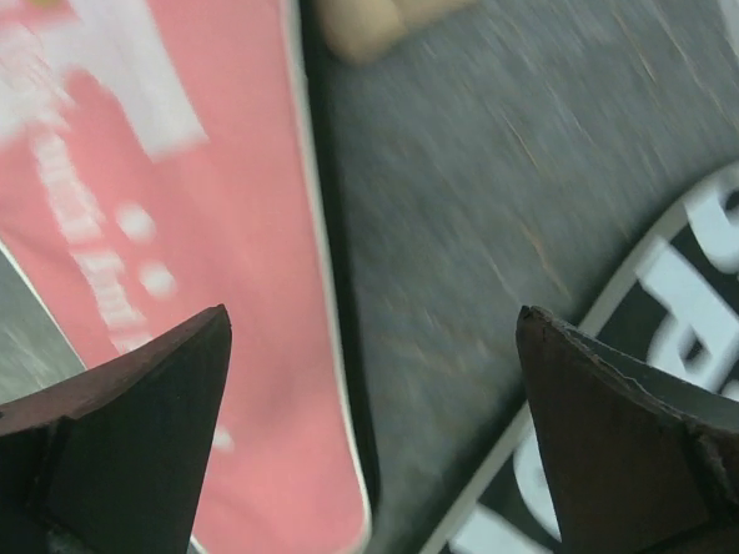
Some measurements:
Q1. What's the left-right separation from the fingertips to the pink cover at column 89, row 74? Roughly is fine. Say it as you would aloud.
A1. Eleven centimetres left

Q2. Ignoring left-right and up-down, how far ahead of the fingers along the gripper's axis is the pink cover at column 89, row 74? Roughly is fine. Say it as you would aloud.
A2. Ten centimetres

